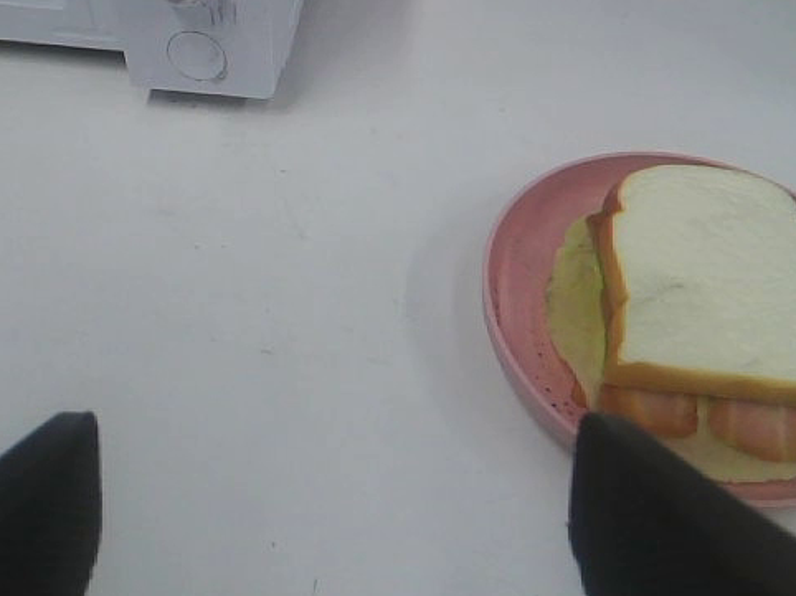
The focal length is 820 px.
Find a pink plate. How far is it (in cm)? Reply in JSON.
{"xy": [525, 240], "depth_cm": 45.1}
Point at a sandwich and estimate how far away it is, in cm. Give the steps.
Location: (697, 326)
Opposite edges: (639, 170), (758, 477)
Size in pixels = sqrt((758 - 639)**2 + (477 - 170)**2) = 329 px
Physical size ~ 15.9 cm
Distance from the camera = focal length * physical size / size in pixels = 820 * 15.9 / 329 = 39.6 cm
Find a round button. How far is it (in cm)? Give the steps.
Location: (195, 53)
Opposite edges: (167, 56), (225, 56)
Size in pixels = 225 - 167 = 58 px
Physical size ~ 3.6 cm
Distance from the camera = focal length * physical size / size in pixels = 820 * 3.6 / 58 = 50.9 cm
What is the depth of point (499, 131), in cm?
53.5
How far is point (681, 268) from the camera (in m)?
0.395
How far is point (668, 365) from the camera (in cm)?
36.2
